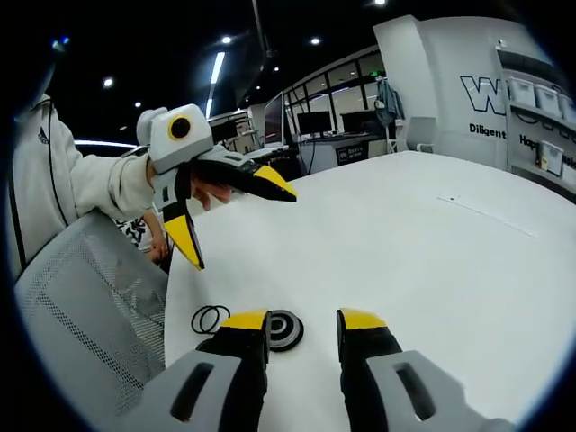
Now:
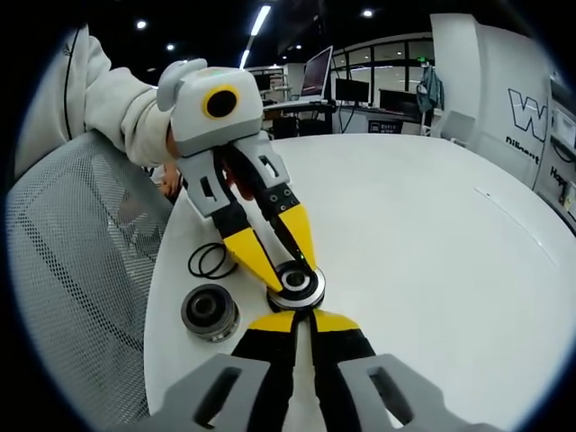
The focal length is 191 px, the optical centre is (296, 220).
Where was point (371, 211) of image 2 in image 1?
[332, 253]
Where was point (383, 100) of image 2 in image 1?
[346, 124]
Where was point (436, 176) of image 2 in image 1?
[397, 198]
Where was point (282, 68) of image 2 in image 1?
[246, 112]
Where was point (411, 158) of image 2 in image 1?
[373, 186]
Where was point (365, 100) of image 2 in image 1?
[329, 129]
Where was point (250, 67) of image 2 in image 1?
[216, 115]
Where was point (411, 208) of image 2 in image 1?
[370, 240]
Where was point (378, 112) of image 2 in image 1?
[343, 139]
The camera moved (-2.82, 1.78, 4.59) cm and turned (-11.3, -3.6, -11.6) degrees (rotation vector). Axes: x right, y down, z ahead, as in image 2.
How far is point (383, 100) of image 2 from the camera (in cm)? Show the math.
In image 1: (346, 124)
Lens distortion: too large to triangulate
Depth by eye ≈ 270.1 cm
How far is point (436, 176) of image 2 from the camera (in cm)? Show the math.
In image 1: (397, 198)
Lens distortion: too large to triangulate
Depth by eye ≈ 31.5 cm
